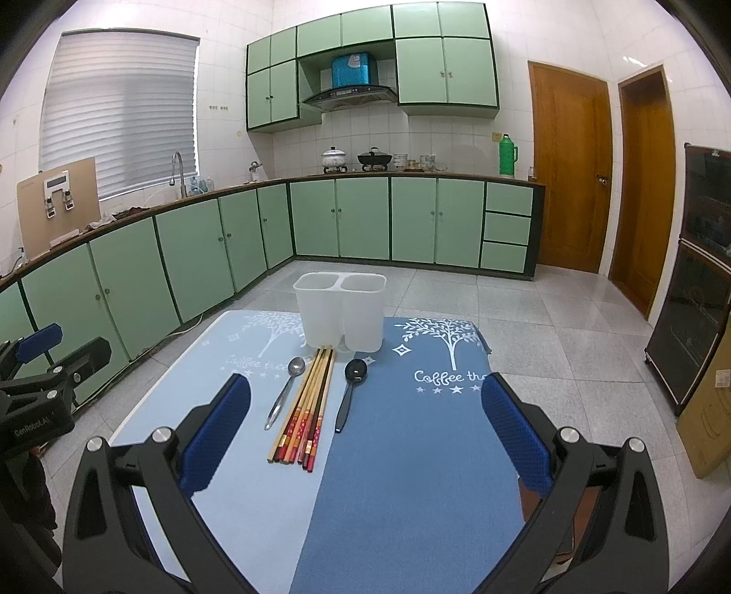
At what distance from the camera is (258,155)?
2512 mm

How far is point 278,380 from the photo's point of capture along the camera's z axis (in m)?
0.424

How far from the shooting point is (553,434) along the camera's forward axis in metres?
0.066

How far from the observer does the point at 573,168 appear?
5.990 feet

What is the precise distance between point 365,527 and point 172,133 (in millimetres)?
2525

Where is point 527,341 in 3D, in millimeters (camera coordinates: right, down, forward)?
(853, 226, 1297)

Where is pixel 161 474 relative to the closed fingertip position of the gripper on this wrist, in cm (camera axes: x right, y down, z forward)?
(-5.4, 0.9, -8.3)

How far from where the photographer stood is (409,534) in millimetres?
202

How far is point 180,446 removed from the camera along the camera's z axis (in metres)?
0.061

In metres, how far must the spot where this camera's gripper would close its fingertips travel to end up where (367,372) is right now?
0.319

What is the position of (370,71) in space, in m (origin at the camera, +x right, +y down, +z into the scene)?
(0.030, -2.009, 1.871)

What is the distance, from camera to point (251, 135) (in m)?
2.341

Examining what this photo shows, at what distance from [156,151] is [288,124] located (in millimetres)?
1320

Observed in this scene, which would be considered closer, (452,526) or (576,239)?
(452,526)

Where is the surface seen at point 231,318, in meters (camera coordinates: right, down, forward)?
(-0.317, 0.045, 0.605)

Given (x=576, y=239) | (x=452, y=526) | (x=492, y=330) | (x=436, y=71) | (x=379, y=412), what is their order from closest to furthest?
(x=452, y=526)
(x=379, y=412)
(x=492, y=330)
(x=436, y=71)
(x=576, y=239)

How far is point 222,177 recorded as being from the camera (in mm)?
2141

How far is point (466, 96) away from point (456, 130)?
511 mm

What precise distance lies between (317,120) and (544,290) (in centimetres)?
256.0

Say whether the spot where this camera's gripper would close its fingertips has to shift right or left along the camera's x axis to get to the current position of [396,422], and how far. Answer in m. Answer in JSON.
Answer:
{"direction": "right", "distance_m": 0.038}

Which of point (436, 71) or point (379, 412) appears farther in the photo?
point (436, 71)

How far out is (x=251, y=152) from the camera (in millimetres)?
2401

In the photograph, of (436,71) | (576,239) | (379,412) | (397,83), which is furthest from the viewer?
(576,239)

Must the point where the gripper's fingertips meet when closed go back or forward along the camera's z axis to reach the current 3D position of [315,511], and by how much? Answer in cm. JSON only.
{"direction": "forward", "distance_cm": 10.0}

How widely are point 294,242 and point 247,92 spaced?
1693mm

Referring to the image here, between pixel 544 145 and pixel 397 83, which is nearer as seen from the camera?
pixel 397 83

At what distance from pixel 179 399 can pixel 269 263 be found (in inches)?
77.23
